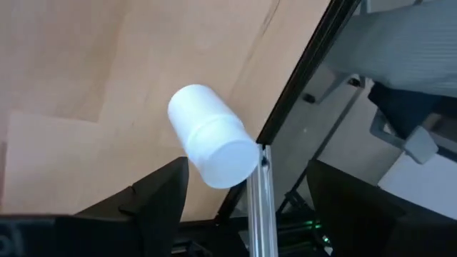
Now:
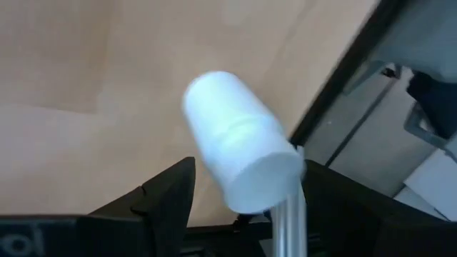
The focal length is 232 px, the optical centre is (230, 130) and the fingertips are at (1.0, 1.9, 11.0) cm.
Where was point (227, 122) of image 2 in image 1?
[201, 121]
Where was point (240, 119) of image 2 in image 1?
[211, 118]
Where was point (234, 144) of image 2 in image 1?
[205, 137]
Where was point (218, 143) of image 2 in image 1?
[195, 137]
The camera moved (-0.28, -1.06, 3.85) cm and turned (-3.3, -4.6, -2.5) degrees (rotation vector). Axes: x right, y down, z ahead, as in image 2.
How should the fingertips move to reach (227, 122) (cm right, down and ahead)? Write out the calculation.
In image 1: (201, 121)
Lens distortion: small
Without the rotation = (201, 121) rotated by (3.3, 4.6, 2.5) degrees = (220, 107)
Parallax in y = 107 - 122 = -15 px
Pixels from centre = 107 - 130 = -23 px
Depth = (focal length * move down - pixels from centre * move ahead) / parallax = (232 * (-1.06) - (-23) * 3.85) / (-15) = (-245.92 - (-88.55)) / (-15) = -157.37 / (-15) = 10.5 cm
Right of the camera = (x - centre x) * depth / focal length = (227 - 230) * 10.5 / 232 = -0.1 cm
Down from the camera = (y - centre y) * depth / focal length = (122 - 130) * 10.5 / 232 = -0.4 cm
From the fingertips = (right, down, depth) - fingertips = (-0.1, -0.4, 10.5) - (1.0, 1.9, 11.0) = (-1.1, -2.3, -0.5) cm
Between the fingers? no
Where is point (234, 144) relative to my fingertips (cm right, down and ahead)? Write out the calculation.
In image 1: (205, 137)
Lens distortion: small
Without the rotation = (205, 137) rotated by (3.3, 4.6, 2.5) degrees = (224, 123)
Parallax in y = 123 - 144 = -21 px
Pixels from centre = 123 - 130 = -7 px
Depth = (focal length * move down - pixels from centre * move ahead) / parallax = (232 * (-1.06) - (-7) * 3.85) / (-21) = (-245.92 - (-26.95)) / (-21) = -218.97 / (-21) = 10.4 cm
Right of the camera = (x - centre x) * depth / focal length = (234 - 230) * 10.4 / 232 = 0.2 cm
Down from the camera = (y - centre y) * depth / focal length = (144 - 130) * 10.4 / 232 = 0.6 cm
From the fingertips = (right, down, depth) - fingertips = (0.2, 0.6, 10.4) - (1.0, 1.9, 11.0) = (-0.8, -1.3, -0.6) cm
Between the fingers? maybe
